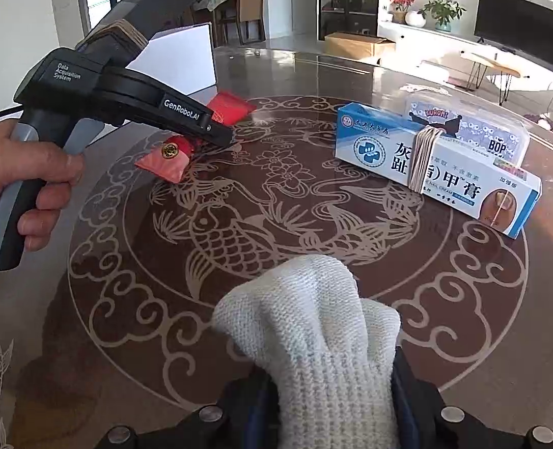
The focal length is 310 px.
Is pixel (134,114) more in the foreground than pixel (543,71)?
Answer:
Yep
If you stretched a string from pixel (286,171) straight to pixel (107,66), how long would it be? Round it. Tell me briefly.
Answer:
Close to 15 cm.
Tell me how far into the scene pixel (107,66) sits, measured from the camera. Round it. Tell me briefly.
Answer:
Roughly 14 cm.
